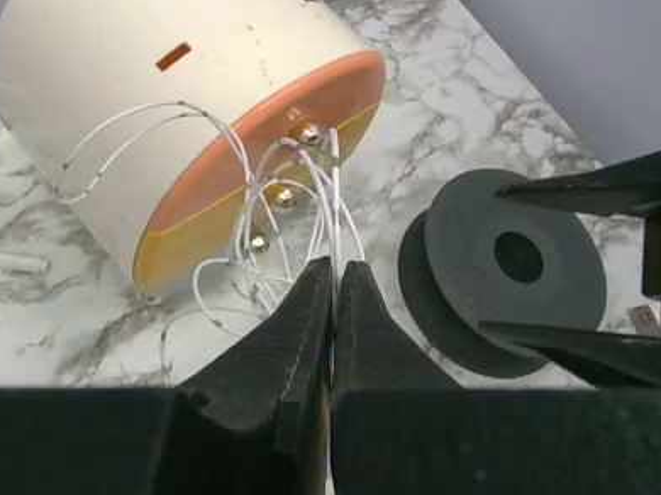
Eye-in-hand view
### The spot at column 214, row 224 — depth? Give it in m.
0.458 metres.

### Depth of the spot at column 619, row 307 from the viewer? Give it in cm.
73.5 centimetres.

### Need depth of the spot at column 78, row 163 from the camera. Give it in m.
0.423 metres.

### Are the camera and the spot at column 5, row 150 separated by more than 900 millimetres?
Nope.

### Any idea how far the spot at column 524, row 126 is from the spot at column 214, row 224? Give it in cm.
51.0 centimetres.

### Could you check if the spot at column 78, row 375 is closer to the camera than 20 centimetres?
Nope.

